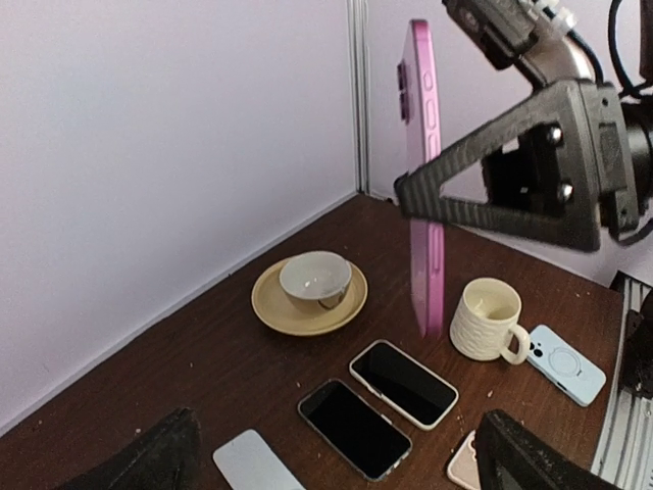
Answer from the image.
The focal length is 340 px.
Would you disagree or agree that, from the camera's view, the white mug located at [484, 326] is not on the gripper's left?
agree
Which half of the photo, right or left, would you crop off to keep the white mug located at [484, 326]?
left
